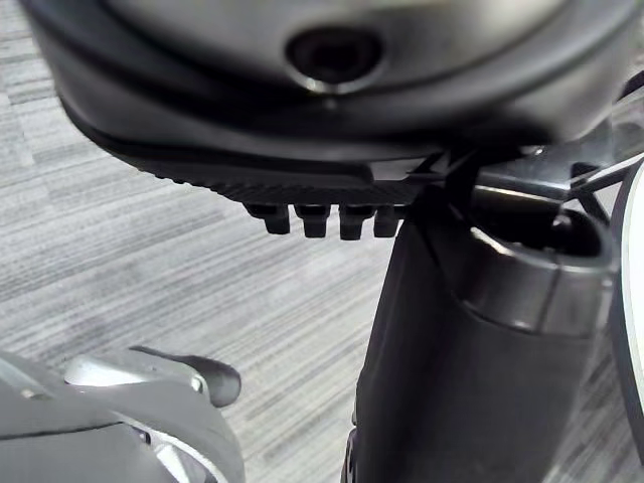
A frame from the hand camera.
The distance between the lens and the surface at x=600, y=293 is 4.3 centimetres.
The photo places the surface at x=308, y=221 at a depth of 12.6 centimetres.
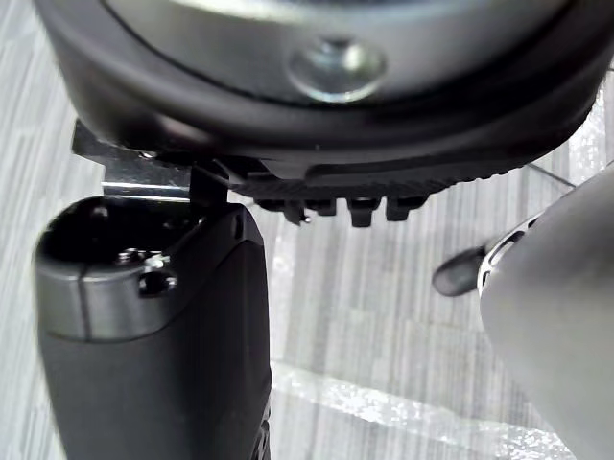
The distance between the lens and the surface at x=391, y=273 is 60.8 centimetres.
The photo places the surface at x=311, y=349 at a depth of 63.7 centimetres.
